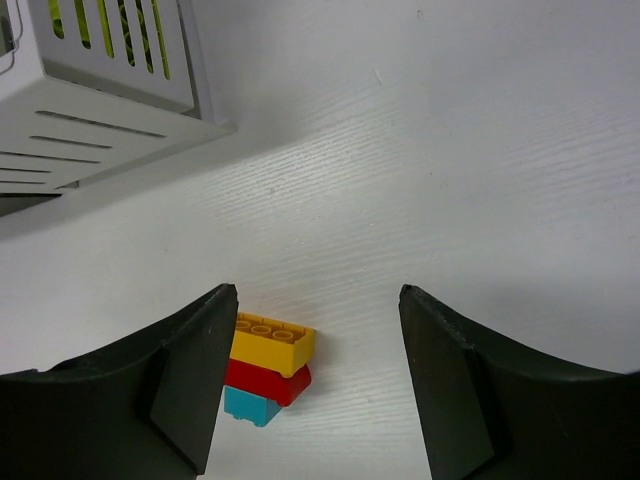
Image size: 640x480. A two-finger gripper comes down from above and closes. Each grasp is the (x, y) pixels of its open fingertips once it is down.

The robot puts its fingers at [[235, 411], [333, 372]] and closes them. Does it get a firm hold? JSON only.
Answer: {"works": true}

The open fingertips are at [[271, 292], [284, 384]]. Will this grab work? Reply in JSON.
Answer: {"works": false, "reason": "finger_hits_object"}

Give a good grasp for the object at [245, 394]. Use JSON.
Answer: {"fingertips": [[232, 312], [303, 414]]}

